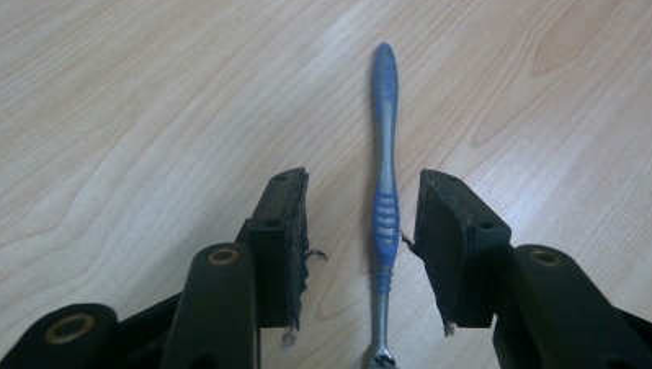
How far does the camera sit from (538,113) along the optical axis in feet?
0.631

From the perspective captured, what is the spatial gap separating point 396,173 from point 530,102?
88 millimetres

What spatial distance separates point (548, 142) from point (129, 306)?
0.729 ft

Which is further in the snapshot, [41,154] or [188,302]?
[41,154]

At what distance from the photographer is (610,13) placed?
0.696 feet

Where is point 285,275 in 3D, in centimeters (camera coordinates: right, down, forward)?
(-0.9, 2.0, 7.8)

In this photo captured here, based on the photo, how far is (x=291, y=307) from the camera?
0.263ft

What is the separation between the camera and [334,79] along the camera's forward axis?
0.619 feet

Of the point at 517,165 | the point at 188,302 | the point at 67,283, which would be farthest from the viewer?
the point at 517,165

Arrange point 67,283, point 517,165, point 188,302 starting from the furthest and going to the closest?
1. point 517,165
2. point 67,283
3. point 188,302

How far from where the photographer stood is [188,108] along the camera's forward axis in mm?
180

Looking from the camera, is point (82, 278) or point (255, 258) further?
point (82, 278)

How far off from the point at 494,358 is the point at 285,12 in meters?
0.206

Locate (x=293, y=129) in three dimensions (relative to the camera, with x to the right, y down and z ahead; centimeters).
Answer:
(-1.6, -2.8, 18.1)

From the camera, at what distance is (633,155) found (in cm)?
19.1

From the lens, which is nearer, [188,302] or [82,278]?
[188,302]

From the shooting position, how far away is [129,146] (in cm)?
17.3

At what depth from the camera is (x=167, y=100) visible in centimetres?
18.0

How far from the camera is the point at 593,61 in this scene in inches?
8.01

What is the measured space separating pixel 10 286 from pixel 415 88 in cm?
21.2

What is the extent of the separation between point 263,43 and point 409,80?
0.081 meters

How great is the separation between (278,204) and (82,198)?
0.424 feet

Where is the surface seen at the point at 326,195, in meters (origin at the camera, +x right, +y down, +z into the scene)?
(0.000, 0.005, 0.174)
